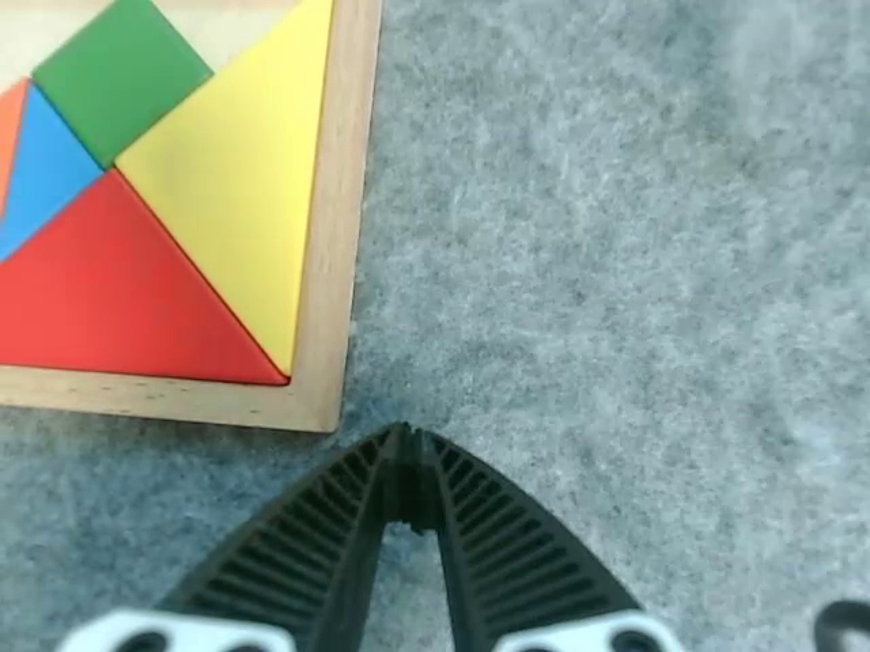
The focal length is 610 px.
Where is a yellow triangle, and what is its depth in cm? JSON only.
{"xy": [246, 178], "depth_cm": 14.1}
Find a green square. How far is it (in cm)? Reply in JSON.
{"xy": [120, 75], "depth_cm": 14.8}
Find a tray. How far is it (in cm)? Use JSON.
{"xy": [341, 272], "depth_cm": 14.2}
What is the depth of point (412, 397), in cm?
14.0
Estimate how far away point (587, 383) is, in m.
0.136
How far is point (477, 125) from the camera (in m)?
0.148
